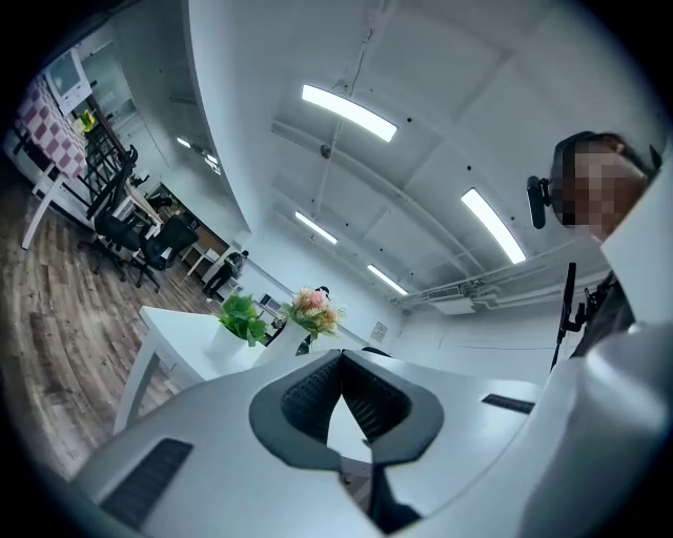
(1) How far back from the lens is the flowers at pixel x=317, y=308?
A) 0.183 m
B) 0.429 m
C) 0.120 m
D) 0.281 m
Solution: B
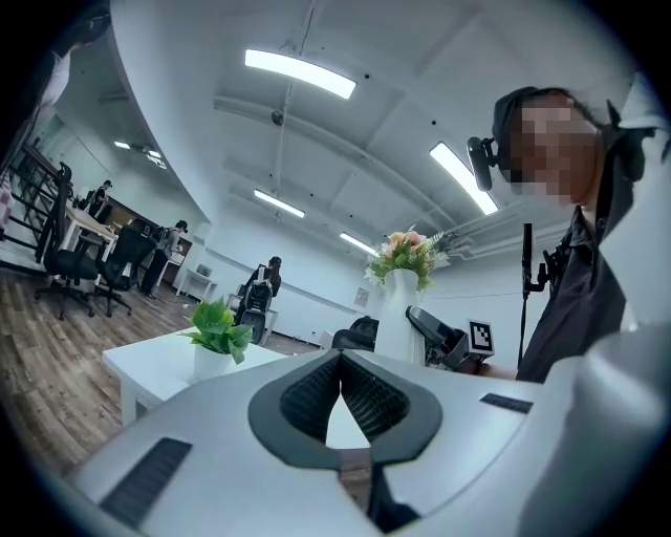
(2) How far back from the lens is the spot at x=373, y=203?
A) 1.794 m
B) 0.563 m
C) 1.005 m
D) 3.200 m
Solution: D
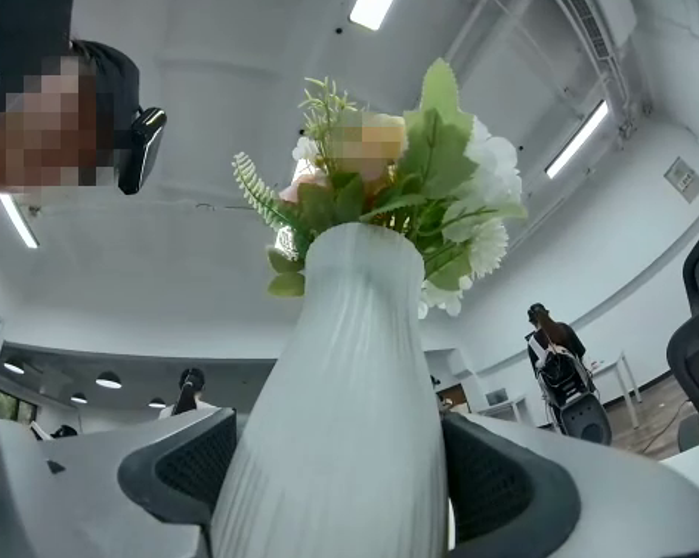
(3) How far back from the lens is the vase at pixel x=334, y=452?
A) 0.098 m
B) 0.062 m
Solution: B
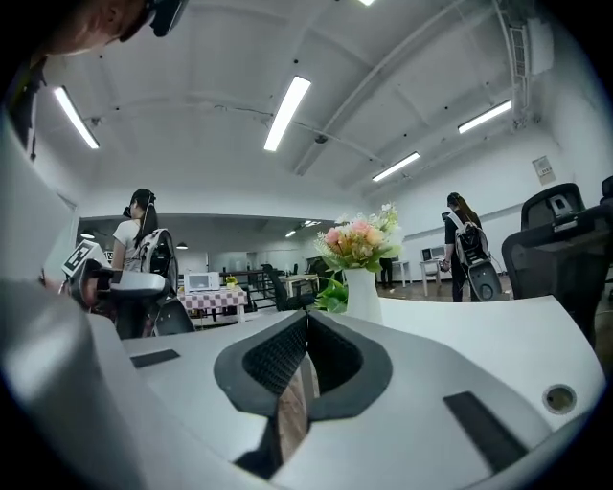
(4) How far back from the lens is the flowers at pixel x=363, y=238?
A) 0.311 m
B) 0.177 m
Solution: A
